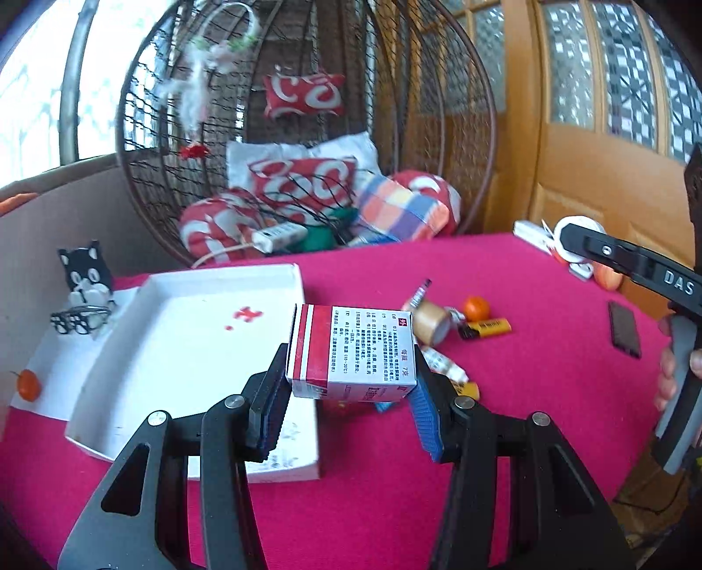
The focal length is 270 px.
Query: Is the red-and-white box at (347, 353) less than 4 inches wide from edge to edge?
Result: Yes.
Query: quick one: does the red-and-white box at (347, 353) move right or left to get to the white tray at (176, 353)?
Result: left
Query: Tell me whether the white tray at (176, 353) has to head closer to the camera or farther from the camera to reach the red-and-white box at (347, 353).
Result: closer
